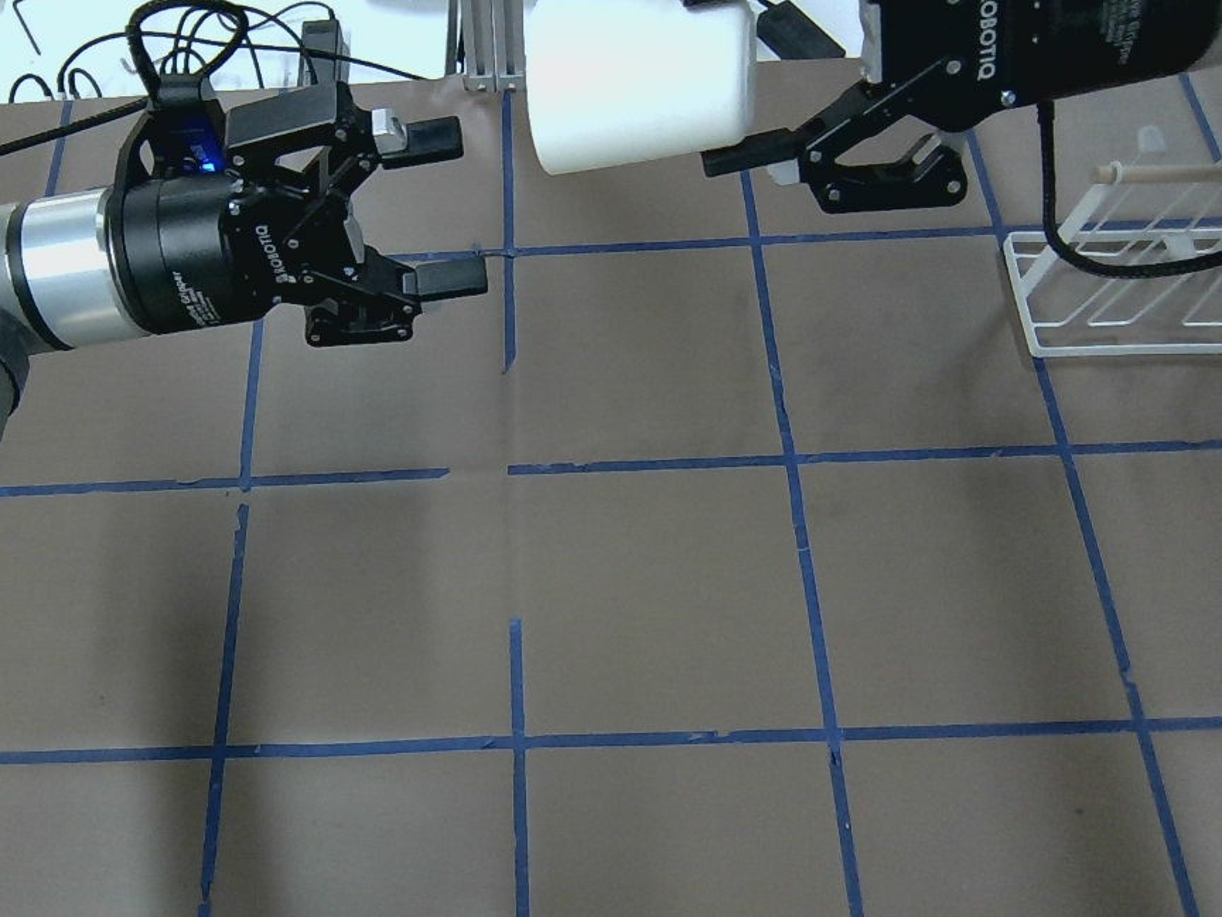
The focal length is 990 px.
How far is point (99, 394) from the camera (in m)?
0.942
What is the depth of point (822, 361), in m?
0.912
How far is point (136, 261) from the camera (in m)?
0.465
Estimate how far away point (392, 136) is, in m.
0.442
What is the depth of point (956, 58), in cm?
37.4
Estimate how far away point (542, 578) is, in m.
0.839
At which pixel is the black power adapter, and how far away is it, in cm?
(787, 30), 115.7 cm
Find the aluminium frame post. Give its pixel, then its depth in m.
(491, 10), 0.973 m
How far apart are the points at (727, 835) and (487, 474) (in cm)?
35.7
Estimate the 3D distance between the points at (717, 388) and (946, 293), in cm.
24.6
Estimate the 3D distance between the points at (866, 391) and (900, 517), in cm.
12.6
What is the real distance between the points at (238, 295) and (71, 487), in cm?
50.5
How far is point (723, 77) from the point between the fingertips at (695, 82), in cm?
2.1
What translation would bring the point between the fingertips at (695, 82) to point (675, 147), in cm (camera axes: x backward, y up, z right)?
-0.3, -2.6, -0.8
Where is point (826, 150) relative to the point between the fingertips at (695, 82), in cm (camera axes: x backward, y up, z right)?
0.1, -2.8, 5.4
